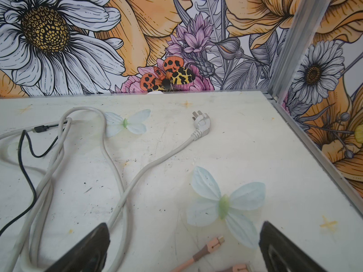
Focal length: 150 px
required lateral move for the white three-pin plug at x=200, y=121: right
forward gap from the jaw tips along the gripper's axis to the white three-pin plug at x=200, y=121 (meters): 0.207
